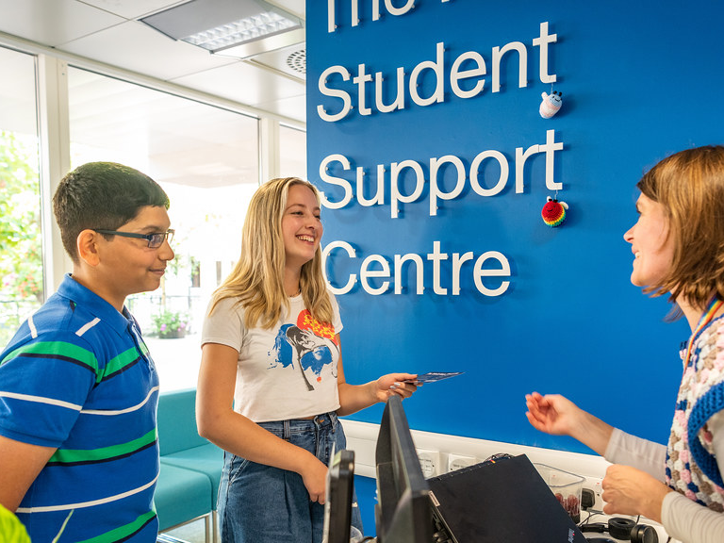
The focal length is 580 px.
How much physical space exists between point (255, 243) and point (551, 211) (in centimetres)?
98

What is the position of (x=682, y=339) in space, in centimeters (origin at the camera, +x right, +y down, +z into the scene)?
(100, 21, 175)

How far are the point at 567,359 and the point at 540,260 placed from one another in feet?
1.15

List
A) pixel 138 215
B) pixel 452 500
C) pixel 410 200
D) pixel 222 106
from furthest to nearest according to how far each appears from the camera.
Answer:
pixel 222 106 → pixel 410 200 → pixel 138 215 → pixel 452 500

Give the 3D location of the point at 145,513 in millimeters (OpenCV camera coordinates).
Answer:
(-492, 552, 1363)

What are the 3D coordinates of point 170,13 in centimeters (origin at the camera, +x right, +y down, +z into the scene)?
(-100, -136, 313)

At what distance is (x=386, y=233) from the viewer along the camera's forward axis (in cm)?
231

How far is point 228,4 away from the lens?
3.01 metres

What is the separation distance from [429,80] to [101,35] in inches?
88.5

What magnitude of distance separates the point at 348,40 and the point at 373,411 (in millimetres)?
1542

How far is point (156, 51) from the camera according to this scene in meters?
3.70

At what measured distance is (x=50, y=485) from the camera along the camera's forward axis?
1180 millimetres

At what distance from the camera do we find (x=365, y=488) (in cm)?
240

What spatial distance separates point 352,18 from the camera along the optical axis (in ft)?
7.87

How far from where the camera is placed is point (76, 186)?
1374 millimetres

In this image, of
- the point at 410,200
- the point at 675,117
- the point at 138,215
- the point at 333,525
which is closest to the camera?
the point at 333,525

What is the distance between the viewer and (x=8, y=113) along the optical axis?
12.0 ft

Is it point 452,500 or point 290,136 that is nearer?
point 452,500

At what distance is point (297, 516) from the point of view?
1.62 metres

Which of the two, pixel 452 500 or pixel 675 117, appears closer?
pixel 452 500

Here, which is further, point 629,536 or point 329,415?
point 329,415

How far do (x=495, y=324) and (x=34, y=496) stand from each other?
1.46 m

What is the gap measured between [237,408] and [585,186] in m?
1.32
